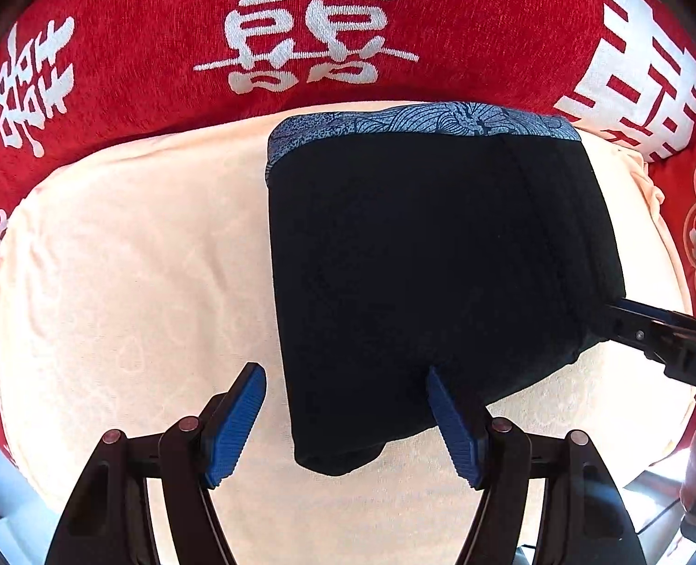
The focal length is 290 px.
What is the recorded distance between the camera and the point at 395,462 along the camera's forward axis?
0.159 metres

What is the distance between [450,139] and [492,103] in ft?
0.502

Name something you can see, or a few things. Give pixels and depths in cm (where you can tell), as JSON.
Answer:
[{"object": "red blanket", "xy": [158, 46]}, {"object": "cream cushion", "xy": [125, 273], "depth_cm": 20.1}, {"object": "black pants", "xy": [426, 273], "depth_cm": 13.0}]

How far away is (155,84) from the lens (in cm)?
17.0

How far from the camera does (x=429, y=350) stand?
119mm

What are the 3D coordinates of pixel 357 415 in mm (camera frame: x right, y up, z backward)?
(4, -56, -112)

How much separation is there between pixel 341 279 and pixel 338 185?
51 millimetres

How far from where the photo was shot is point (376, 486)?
0.507ft

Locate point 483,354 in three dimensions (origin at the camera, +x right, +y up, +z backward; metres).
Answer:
(0.062, -0.033, -0.118)

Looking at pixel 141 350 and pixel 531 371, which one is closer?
pixel 531 371

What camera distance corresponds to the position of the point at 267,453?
0.540 ft

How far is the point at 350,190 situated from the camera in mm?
141

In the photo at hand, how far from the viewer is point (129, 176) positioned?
0.741 feet

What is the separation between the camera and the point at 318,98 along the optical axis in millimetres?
228

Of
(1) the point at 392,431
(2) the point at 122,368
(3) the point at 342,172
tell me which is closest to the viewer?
(1) the point at 392,431

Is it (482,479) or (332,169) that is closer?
(482,479)

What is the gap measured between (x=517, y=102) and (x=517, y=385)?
0.927 feet

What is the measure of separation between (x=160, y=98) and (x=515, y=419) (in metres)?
0.412
